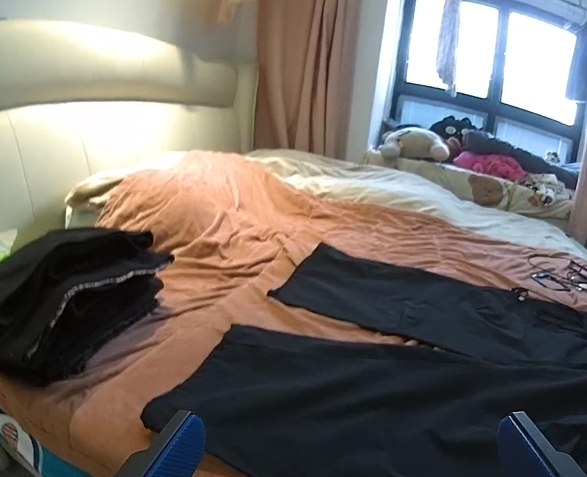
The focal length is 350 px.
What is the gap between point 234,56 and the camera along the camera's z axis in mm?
1595

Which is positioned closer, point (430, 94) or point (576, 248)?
point (576, 248)

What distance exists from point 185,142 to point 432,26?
1887 millimetres

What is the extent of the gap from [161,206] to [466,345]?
65.4 cm

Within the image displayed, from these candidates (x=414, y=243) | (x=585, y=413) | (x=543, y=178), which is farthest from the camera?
(x=543, y=178)

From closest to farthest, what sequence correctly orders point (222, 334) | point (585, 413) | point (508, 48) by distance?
1. point (585, 413)
2. point (222, 334)
3. point (508, 48)

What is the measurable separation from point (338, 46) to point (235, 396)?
66.97 inches

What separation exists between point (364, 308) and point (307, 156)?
43.03 inches

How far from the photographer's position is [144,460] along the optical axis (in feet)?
0.256

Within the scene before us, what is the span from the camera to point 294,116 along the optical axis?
68.78 inches

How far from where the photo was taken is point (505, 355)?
43.3 centimetres

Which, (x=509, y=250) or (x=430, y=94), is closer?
(x=509, y=250)

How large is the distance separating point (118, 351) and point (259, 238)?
1.551 feet

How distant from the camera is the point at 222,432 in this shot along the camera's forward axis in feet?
0.943

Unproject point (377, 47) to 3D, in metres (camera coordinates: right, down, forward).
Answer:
(0.386, -1.015, 1.619)

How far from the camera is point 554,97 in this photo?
6.244ft

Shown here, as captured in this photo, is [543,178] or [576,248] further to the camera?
[543,178]

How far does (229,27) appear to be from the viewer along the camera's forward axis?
1.506m

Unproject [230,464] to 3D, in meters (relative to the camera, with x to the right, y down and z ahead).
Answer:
(-0.060, 0.186, 0.251)

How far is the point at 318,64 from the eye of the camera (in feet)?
5.320

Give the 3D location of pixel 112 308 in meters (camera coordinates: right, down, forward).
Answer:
(-0.257, 0.084, 0.443)

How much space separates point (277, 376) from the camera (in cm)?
38.3

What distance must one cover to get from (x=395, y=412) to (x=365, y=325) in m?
0.191
